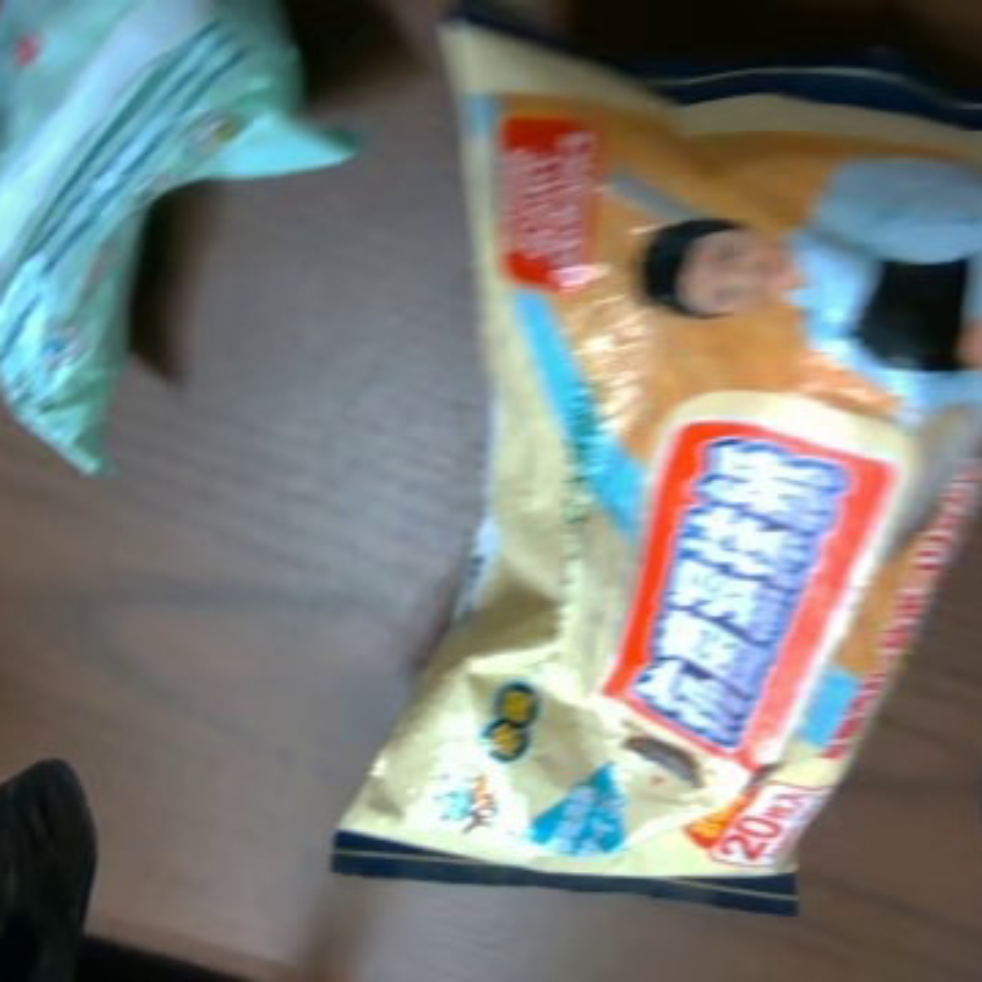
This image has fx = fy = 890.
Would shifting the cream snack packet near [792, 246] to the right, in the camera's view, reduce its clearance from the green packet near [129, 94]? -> No.
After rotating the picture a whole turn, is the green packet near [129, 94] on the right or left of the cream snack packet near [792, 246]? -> Left.
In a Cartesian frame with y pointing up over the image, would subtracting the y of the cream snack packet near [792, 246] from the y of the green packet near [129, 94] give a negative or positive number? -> Positive.
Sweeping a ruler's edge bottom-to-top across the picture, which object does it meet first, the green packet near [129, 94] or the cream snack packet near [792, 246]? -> The cream snack packet.
